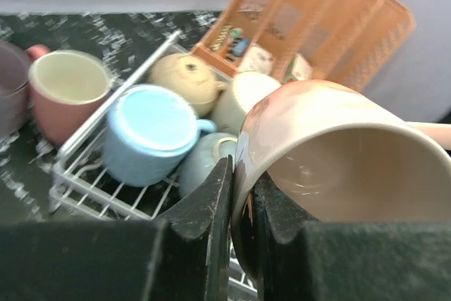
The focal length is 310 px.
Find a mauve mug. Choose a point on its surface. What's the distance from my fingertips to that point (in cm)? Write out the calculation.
Where the fingertips would meet: at (242, 169), depth: about 14.9 cm
Mauve mug: at (14, 61), depth: about 36.1 cm
Forward = object depth - fingertip depth = 36.1 - 14.9 = 21.2 cm
Right of the fingertips: about -27.3 cm
Down from the fingertips: about -10.0 cm
Total distance = sqrt(forward^2 + right^2 + down^2) = sqrt(21.2^2 + (-27.3)^2 + (-10.0)^2) = 36.0 cm
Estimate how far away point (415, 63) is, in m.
0.732
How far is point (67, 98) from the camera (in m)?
0.379
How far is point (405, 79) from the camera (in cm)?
75.4
